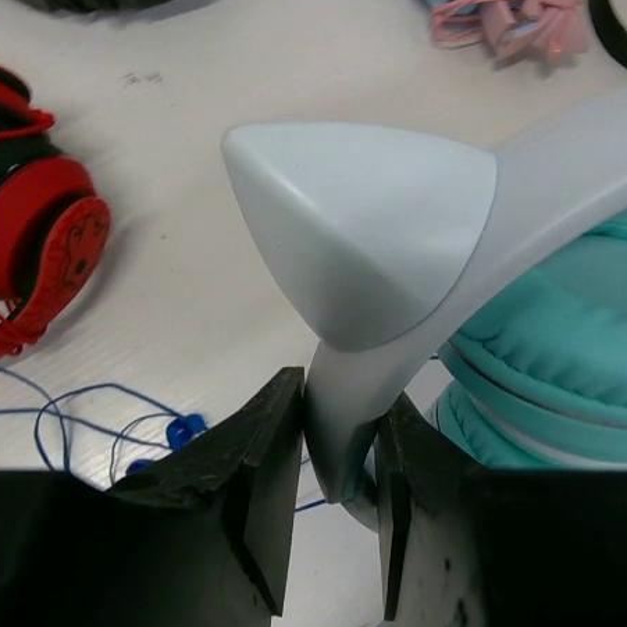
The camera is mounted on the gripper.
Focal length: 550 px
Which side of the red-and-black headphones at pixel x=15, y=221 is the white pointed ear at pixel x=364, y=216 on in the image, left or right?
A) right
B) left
A

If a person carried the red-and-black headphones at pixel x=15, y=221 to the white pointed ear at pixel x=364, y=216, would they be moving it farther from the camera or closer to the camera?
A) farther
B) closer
B

